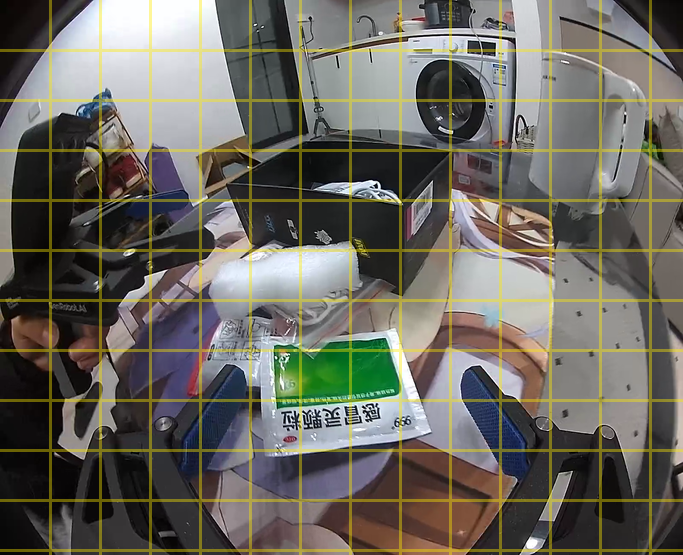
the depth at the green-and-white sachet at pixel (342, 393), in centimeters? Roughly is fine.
13 cm
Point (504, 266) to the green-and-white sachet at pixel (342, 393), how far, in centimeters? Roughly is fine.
17 cm
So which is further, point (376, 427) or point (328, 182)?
Point (328, 182)
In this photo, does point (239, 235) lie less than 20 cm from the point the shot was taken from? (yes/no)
No
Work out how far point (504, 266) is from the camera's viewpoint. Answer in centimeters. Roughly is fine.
20 cm
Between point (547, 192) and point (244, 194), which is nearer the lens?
Point (244, 194)
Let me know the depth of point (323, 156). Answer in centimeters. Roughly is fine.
27 cm
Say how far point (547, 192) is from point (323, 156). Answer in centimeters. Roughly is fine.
32 cm
